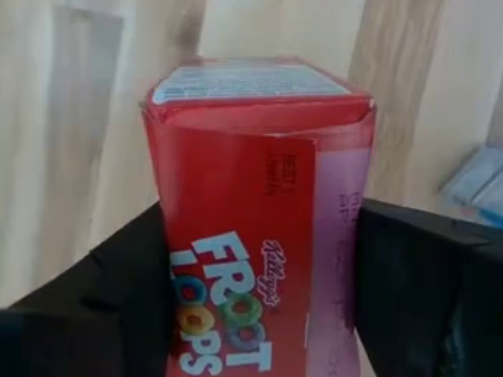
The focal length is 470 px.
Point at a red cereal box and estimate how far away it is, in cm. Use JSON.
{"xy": [258, 122], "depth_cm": 7.5}
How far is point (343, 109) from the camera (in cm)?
7.5
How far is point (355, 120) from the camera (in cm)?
7.6
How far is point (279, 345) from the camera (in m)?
0.09
